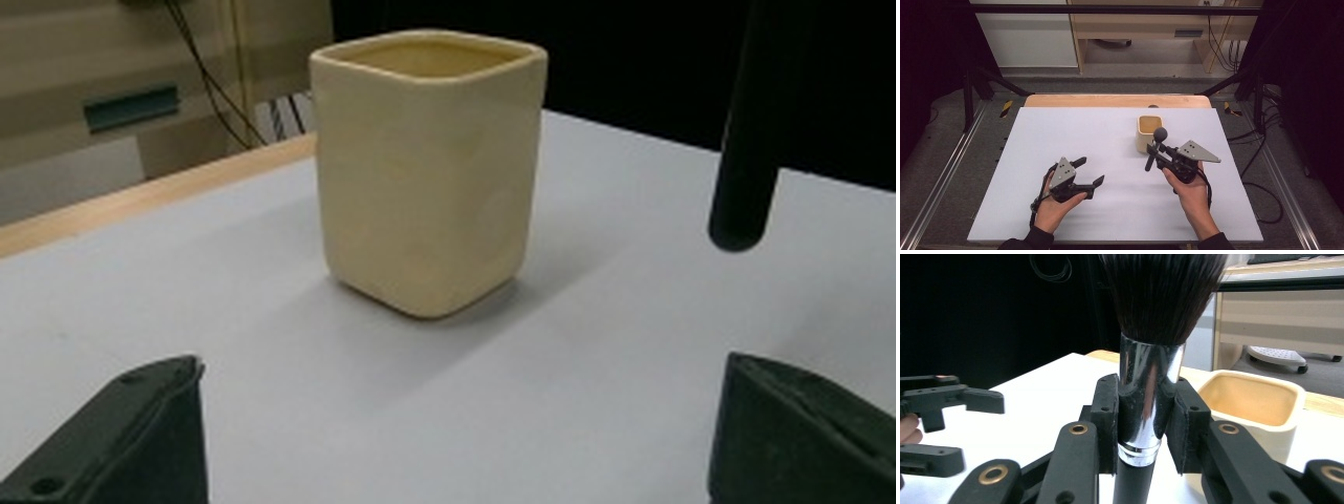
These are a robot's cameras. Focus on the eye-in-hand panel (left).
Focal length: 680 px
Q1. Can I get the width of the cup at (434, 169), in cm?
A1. 9.6 cm

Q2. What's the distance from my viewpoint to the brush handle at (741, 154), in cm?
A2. 19.1 cm

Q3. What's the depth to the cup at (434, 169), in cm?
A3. 26.5 cm

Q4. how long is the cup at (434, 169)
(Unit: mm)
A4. 138 mm

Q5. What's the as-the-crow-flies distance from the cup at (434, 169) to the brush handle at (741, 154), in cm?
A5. 11.2 cm

